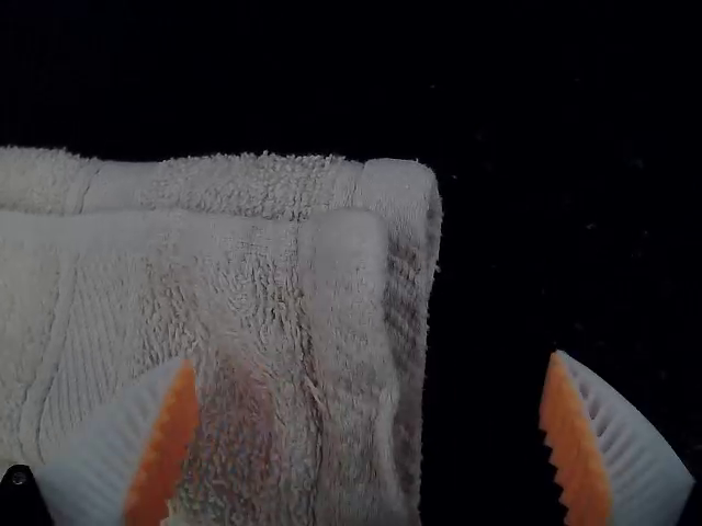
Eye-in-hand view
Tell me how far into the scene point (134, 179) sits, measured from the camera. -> 16.7 cm
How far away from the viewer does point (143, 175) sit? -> 16.6 cm
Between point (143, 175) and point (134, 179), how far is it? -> 0.3 cm
